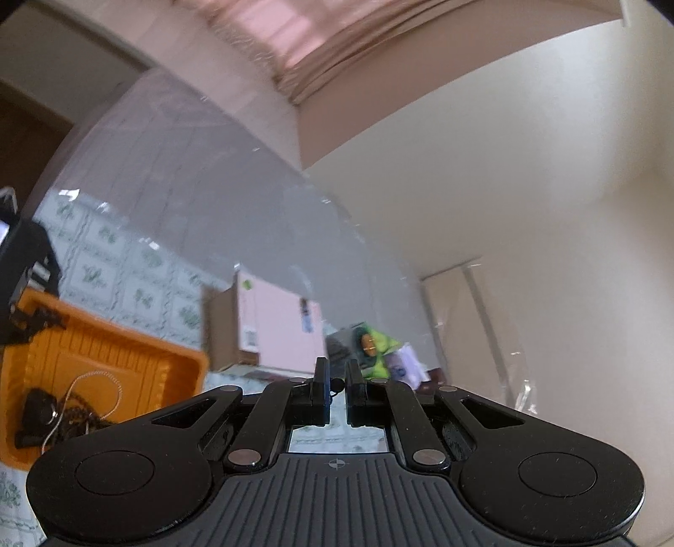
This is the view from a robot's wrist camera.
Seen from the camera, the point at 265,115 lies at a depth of 1.22 m.
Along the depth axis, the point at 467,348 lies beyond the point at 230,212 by 1.08 m.
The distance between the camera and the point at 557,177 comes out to 1.42 m.
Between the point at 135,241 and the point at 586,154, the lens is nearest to the point at 135,241.
